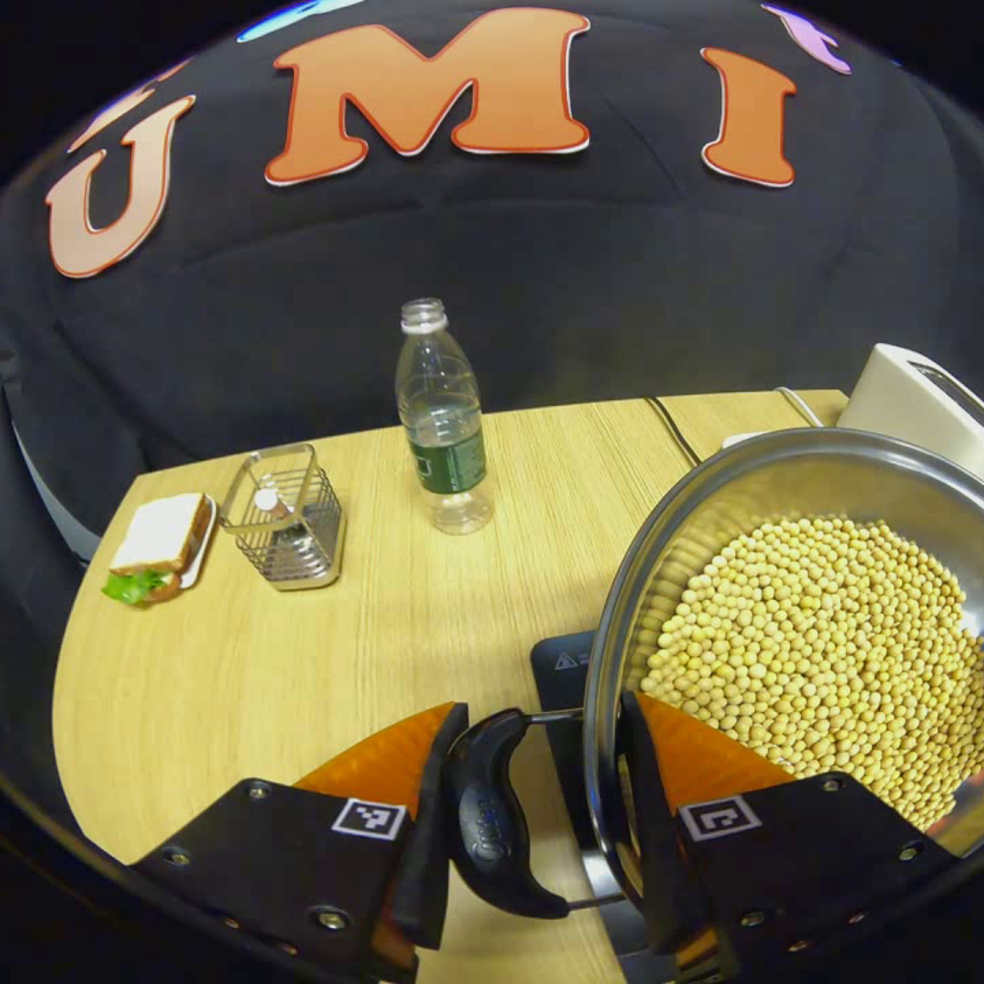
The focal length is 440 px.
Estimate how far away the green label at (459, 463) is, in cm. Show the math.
Physical size ≈ 5.2 cm
Edges: (417, 471), (484, 459)
Size in pixels = sqrt((484 - 417)^2 + (471 - 459)^2) = 68 px
Distance from the camera = focal length * physical size / size in pixels = 440 * 5.2 / 68 = 33.6 cm
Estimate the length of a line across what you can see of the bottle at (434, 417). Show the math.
Physical size ≈ 5.3 cm
Edges: (402, 421), (478, 412)
Size in pixels = sqrt((478 - 402)^2 + (421 - 412)^2) = 77 px
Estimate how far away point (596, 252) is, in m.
0.397
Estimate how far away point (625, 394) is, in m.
0.558
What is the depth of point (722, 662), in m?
0.170
